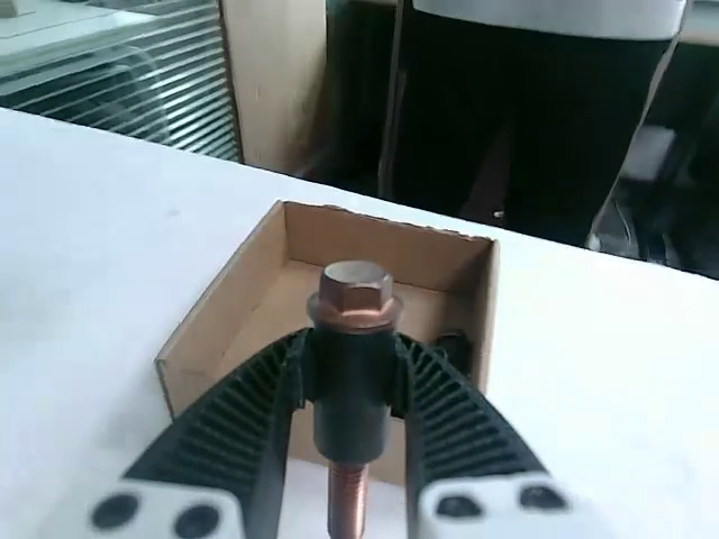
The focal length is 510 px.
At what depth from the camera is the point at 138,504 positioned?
73 millimetres

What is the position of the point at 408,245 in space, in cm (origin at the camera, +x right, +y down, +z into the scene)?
(2.6, -1.7, 34.7)

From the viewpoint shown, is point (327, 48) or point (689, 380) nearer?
point (689, 380)

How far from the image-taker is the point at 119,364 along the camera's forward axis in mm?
300

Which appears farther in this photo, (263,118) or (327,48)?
(327,48)

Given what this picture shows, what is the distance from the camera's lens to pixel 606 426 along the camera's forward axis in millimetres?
285

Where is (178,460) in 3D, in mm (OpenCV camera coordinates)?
(-32, 32, 85)

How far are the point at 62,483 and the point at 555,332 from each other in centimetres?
29.7

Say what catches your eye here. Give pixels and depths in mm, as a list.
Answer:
- black sleeve (351, 404): 125 mm
- copper-coloured bolt (355, 294): 116 mm

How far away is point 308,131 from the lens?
1397mm

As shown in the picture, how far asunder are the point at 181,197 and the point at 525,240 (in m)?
0.305

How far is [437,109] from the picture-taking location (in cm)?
87.9

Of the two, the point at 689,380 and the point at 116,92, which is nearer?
the point at 689,380

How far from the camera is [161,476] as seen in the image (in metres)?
0.081

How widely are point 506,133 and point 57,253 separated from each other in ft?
2.341

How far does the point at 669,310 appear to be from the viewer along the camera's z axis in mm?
371

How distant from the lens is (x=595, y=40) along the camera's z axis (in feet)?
2.343

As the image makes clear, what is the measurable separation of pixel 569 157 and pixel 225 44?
0.691 metres
